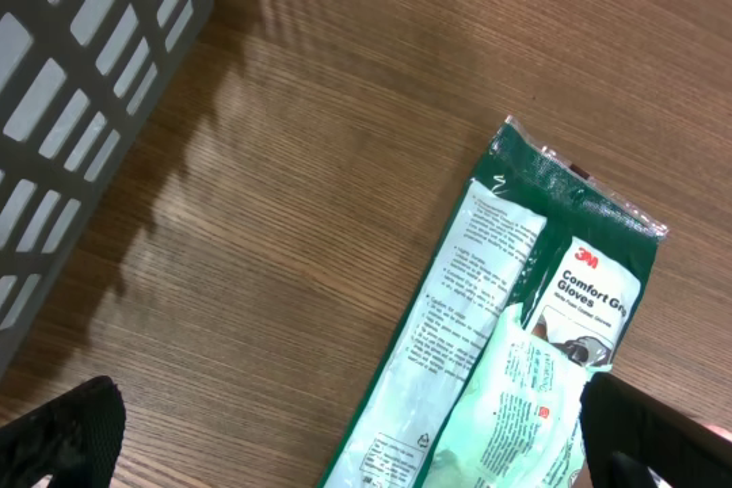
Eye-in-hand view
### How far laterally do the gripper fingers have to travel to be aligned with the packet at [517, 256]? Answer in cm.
9.9 to the right

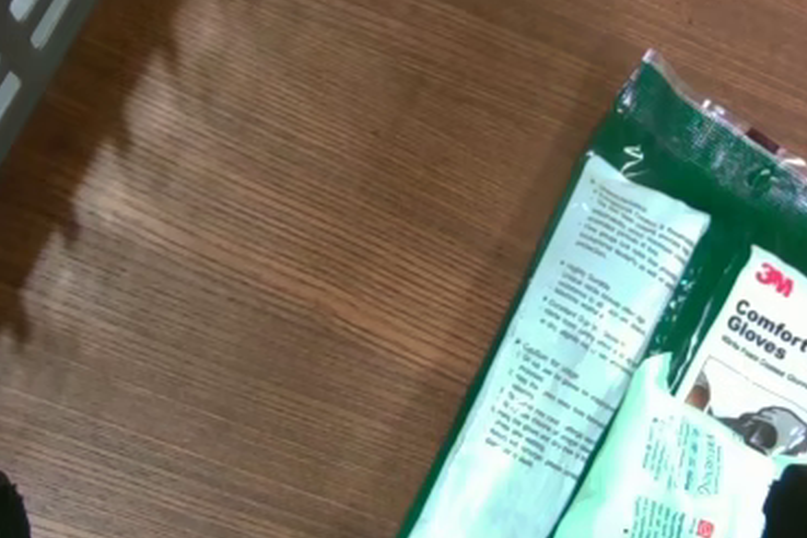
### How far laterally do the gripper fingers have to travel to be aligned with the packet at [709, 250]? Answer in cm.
11.9 to the right

